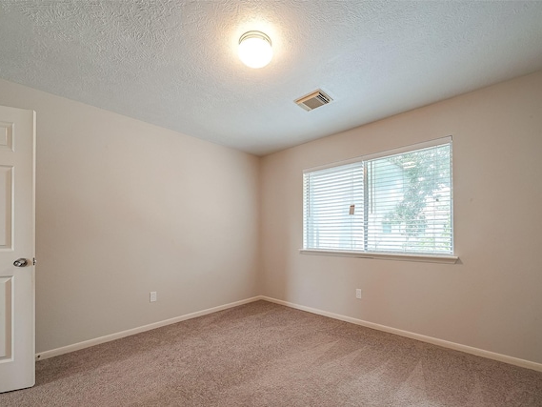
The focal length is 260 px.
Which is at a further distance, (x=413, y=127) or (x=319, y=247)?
(x=319, y=247)

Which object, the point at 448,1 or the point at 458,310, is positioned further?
the point at 458,310

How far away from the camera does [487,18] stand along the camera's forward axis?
1.75m

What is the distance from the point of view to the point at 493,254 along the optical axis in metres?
2.54

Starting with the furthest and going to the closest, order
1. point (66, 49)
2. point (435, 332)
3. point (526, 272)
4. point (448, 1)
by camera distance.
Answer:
point (435, 332) > point (526, 272) > point (66, 49) > point (448, 1)

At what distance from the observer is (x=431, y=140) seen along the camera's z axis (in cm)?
294

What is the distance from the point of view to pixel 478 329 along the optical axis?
258 centimetres

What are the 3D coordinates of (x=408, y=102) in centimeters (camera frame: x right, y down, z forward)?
(147, -108, 288)

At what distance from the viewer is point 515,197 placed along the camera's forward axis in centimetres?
246

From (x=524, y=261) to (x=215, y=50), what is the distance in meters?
3.15

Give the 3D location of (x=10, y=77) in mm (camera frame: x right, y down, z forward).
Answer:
(-2342, -1127, 2280)

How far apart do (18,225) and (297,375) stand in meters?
2.55

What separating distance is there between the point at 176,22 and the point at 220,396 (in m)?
2.62

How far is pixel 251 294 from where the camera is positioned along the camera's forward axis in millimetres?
4522

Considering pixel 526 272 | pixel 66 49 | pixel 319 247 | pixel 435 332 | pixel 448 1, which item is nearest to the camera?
pixel 448 1

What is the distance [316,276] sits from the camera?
12.8ft

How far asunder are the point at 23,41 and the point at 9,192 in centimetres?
112

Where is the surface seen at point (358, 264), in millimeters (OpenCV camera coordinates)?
(1128, 790, 3459)

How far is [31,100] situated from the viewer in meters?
2.45

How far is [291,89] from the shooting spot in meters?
2.56

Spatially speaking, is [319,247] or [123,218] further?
[319,247]

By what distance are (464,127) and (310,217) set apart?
85.9 inches

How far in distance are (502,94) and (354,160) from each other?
153 cm
